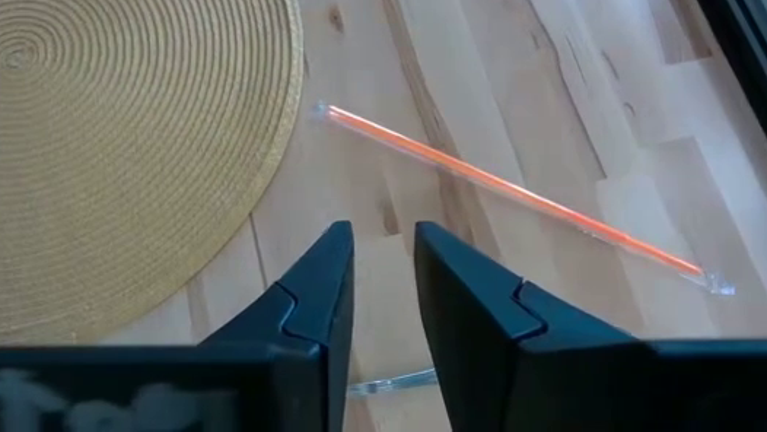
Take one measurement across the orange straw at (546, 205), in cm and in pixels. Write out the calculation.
Physical size: about 26.5 cm
Endpoints: (321, 108), (704, 274)
Size in pixels = sqrt((704 - 321)^2 + (274 - 108)^2) = 417 px
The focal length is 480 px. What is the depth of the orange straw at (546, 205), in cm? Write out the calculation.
Distance from the camera = focal length * physical size / size in pixels = 480 * 26.5 / 417 = 30.5 cm
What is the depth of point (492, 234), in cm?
29.5
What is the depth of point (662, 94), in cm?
33.3
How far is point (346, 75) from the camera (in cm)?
31.8
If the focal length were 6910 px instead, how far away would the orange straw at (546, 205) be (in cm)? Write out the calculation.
Distance from the camera = focal length * physical size / size in pixels = 6910 * 26.5 / 417 = 439.1 cm
